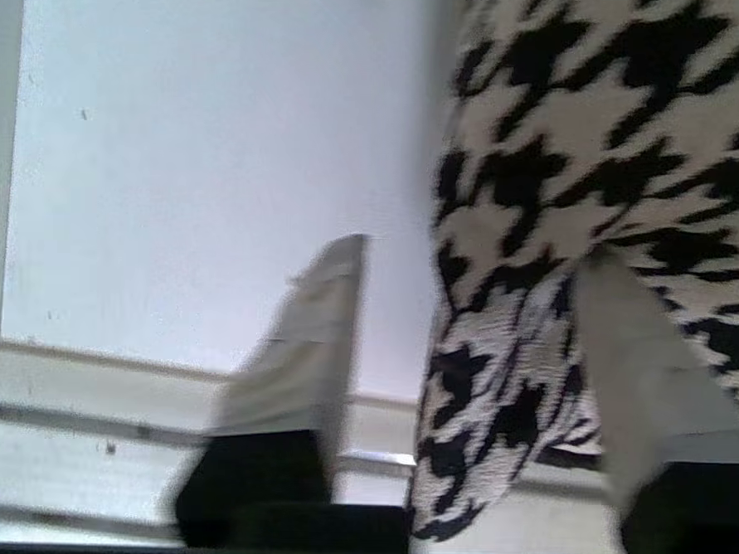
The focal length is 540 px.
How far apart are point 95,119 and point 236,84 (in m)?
0.055

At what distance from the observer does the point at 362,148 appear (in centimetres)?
21.3

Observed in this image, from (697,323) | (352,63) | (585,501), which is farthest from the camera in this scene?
(585,501)

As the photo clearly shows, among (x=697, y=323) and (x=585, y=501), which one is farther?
(x=585, y=501)

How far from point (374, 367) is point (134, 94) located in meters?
0.142

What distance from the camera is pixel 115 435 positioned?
0.245 metres

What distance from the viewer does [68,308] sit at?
0.234 m

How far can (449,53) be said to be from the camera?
0.197 meters

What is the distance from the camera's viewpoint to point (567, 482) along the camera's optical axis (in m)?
0.235

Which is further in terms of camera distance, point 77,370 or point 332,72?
point 77,370

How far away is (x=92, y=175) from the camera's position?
21.9 centimetres

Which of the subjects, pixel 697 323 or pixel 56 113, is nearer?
pixel 697 323

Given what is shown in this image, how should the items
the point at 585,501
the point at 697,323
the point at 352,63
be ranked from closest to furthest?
the point at 697,323 < the point at 352,63 < the point at 585,501

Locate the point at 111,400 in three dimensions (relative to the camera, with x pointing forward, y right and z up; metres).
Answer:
(0.241, -0.110, -0.053)

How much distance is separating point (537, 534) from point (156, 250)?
20.8 centimetres

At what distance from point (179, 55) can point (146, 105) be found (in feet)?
0.075

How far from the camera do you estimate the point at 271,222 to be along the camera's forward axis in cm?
22.0

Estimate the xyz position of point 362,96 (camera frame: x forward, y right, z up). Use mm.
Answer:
(208, -2, 69)

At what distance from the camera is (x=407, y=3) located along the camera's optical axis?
7.73 inches

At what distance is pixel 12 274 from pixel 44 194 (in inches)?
1.48

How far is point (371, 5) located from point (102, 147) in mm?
116

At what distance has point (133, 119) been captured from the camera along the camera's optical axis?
0.699 ft

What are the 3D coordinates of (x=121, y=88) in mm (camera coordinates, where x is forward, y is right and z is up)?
(210, -92, 70)
